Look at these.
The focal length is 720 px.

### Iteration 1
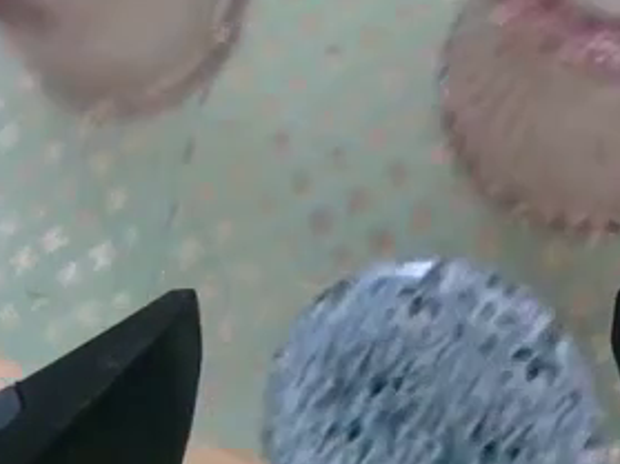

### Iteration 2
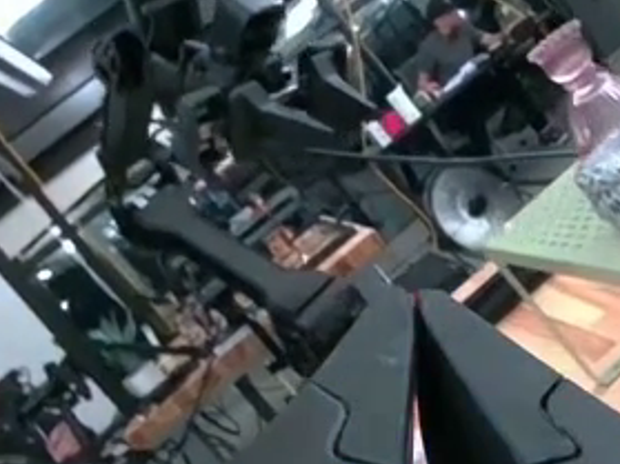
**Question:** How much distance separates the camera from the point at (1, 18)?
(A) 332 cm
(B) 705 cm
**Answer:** (A)

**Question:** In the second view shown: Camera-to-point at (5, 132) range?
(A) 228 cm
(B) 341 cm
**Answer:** (B)

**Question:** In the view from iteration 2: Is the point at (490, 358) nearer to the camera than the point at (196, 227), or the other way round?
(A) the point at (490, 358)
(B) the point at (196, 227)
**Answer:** (A)

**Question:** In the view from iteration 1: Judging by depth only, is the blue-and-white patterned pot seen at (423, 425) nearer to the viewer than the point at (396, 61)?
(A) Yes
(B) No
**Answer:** (A)

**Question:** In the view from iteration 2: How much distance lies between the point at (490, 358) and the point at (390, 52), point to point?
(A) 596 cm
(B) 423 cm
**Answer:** (B)

